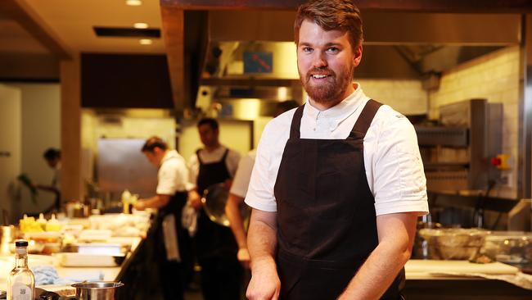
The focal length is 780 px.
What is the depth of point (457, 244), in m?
3.902
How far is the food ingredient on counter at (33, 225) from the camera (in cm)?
460.5
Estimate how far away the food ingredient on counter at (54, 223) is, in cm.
482.4
